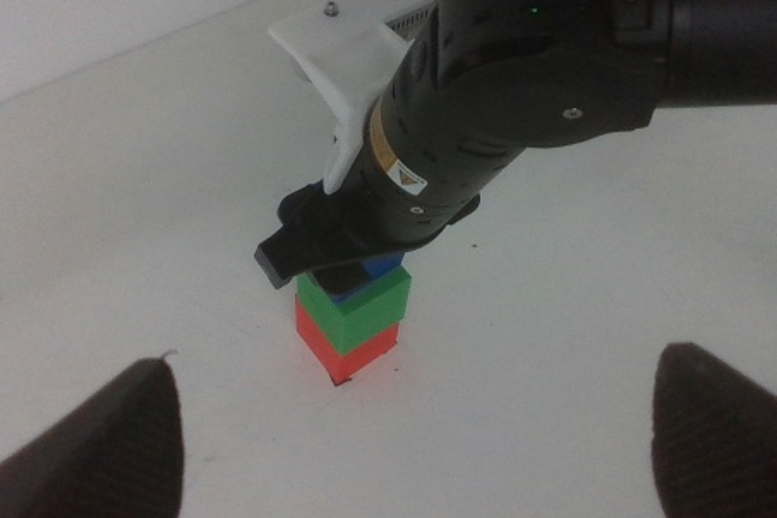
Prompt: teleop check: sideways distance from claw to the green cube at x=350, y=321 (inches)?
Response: 1.1 inches to the left, approximately.

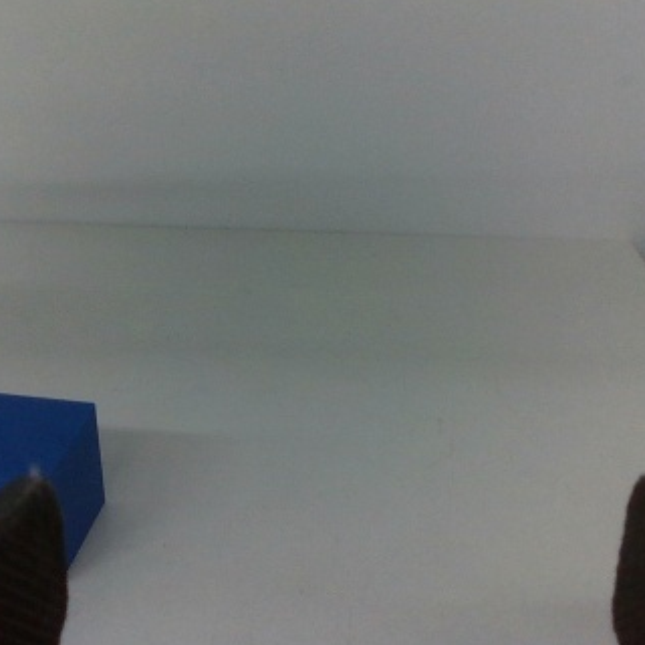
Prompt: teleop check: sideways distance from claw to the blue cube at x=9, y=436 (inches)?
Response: 4.5 inches to the left, approximately.

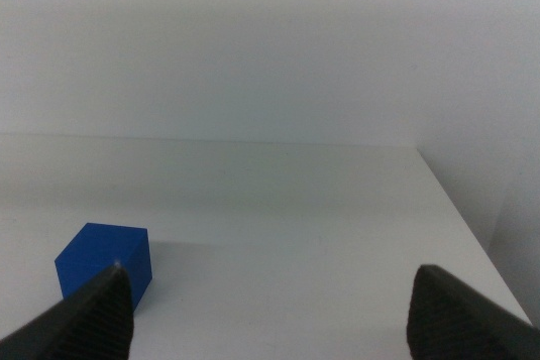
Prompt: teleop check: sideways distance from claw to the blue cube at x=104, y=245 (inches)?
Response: 4.5 inches to the left, approximately.

